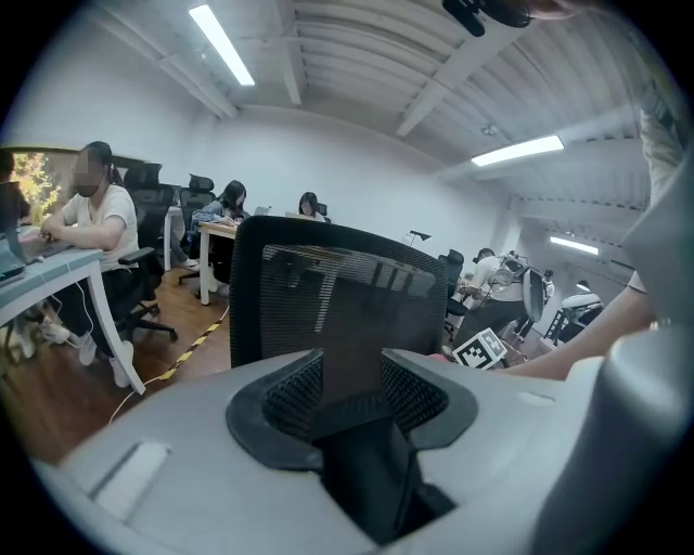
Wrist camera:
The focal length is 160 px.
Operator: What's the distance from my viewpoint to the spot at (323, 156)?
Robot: Somewhere near 83.4 inches.
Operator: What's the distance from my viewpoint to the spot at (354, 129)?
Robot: Somewhere near 79.6 inches.
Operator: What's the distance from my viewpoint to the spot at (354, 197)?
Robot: Somewhere near 92.7 inches.
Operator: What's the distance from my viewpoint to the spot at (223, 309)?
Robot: Somewhere near 49.7 inches.
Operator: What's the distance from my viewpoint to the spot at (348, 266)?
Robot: Somewhere near 11.3 inches.
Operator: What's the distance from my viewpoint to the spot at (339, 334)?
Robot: Somewhere near 10.8 inches.
